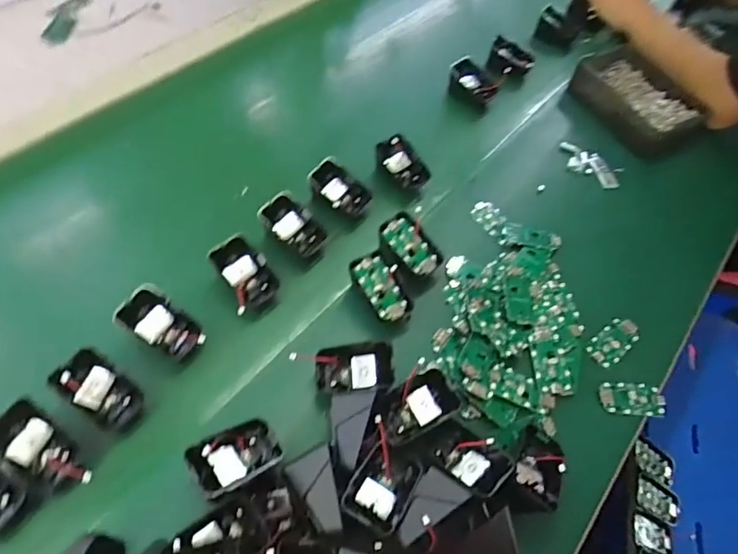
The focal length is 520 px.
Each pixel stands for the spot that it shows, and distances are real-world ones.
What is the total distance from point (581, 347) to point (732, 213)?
0.335 meters

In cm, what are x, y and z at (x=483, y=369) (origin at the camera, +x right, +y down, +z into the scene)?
(10.8, 8.7, 48.3)

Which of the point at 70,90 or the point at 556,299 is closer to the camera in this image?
the point at 556,299

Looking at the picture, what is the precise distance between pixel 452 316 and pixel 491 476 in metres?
0.161

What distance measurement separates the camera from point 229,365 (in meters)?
0.480

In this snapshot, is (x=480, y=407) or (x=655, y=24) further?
(x=655, y=24)

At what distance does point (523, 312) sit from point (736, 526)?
1.893 feet

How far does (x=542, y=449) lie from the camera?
1.473 feet

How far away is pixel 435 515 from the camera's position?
0.379m

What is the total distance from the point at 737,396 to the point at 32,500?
94.7 centimetres

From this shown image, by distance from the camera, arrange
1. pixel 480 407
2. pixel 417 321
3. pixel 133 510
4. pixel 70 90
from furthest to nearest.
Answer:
pixel 70 90
pixel 417 321
pixel 480 407
pixel 133 510

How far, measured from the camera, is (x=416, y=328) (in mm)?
509

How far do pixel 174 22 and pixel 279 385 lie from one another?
0.614 m

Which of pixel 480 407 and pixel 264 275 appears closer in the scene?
pixel 480 407

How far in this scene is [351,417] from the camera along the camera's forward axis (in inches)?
16.40

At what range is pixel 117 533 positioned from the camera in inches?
15.20

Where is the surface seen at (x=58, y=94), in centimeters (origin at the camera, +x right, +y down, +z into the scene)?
(-39.8, -23.4, 66.6)

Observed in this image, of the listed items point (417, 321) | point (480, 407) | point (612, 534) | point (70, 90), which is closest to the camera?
point (480, 407)

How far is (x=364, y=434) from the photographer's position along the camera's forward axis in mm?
406

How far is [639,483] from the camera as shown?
26.06 inches

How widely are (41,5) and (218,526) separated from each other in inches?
32.43

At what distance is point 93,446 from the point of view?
0.417 metres

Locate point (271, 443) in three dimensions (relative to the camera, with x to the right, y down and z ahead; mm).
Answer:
(-79, 135, 419)
